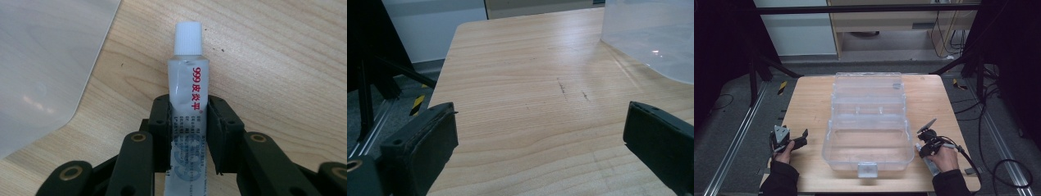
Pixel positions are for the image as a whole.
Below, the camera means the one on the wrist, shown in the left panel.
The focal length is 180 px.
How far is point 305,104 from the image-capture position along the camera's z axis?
0.11 meters

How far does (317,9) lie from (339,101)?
0.180 ft

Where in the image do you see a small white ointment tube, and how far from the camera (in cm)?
[187,113], 8.2 cm

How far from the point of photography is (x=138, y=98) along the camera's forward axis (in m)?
0.11

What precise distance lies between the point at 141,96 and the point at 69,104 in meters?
0.05

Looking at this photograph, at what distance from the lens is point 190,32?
3.02 inches

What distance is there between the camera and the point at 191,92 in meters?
0.08

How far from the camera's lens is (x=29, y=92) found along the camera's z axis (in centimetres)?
11.5

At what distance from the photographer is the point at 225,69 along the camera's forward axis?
106 millimetres

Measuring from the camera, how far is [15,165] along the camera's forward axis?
0.13 meters

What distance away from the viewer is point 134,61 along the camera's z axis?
109mm

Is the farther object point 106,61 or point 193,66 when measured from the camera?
point 106,61

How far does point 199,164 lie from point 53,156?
4.08 inches

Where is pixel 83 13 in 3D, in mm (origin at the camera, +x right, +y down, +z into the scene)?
(-53, -50, 105)

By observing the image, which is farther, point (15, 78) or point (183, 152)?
point (15, 78)

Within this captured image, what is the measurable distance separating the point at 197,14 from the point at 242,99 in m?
0.06

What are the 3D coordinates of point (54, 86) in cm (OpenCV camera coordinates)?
(-7.6, -0.7, 11.3)

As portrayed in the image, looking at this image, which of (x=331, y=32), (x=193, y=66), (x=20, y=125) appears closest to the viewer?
(x=193, y=66)
